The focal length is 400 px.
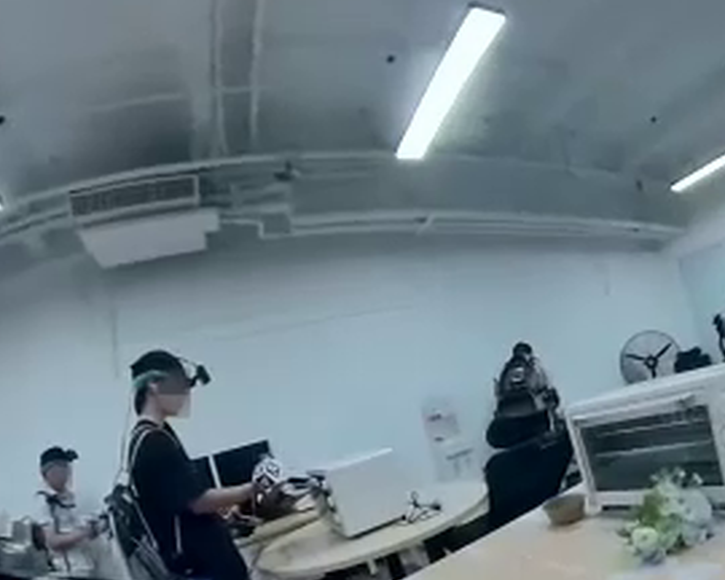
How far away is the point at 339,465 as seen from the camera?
4.678ft

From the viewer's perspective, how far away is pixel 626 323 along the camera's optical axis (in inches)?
168.30

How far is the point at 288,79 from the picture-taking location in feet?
10.46

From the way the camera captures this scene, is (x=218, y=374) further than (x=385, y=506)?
Yes

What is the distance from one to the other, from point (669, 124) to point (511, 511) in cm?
496.0

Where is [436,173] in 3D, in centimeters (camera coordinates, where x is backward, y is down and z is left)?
(-426.6, -120.1, -69.3)

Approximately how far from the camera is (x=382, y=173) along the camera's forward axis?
4.14 meters

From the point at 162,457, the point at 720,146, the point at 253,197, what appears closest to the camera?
the point at 162,457

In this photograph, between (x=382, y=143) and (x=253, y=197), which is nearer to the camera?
(x=253, y=197)

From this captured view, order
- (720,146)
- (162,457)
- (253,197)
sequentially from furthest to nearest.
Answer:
1. (720,146)
2. (253,197)
3. (162,457)

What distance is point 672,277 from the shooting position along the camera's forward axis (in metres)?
4.69

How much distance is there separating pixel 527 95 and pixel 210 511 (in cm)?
404.1

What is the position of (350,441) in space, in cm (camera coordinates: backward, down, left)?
(-337.6, 124.7, 15.2)

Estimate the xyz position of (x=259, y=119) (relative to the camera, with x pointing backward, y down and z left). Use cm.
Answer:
(-349.3, -135.4, 86.1)

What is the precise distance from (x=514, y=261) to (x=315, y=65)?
2.67 metres

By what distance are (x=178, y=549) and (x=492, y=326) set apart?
3.43 metres

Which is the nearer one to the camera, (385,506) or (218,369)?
(385,506)

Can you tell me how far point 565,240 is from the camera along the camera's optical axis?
4.59 meters

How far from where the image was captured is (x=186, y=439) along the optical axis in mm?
3266

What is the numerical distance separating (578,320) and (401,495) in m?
3.62

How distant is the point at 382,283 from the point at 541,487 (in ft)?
9.08

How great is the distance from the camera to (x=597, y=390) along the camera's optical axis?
12.647 feet

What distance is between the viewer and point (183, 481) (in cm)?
127.7
